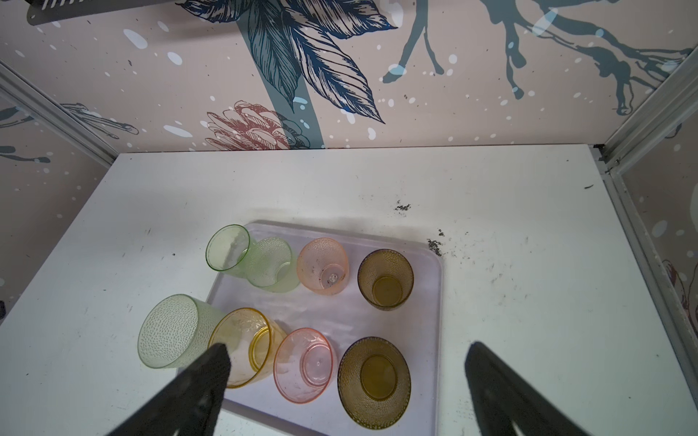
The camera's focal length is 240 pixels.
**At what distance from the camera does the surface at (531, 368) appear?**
12.5 inches

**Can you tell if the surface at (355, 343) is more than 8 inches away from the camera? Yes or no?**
Yes

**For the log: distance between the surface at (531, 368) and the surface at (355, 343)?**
9.4 inches

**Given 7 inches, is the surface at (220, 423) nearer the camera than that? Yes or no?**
No

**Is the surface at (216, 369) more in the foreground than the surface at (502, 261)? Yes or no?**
Yes

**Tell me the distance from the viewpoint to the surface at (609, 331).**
12.6 inches

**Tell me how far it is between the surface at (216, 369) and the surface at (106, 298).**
22.9 inches

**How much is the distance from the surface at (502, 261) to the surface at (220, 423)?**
18.6 inches

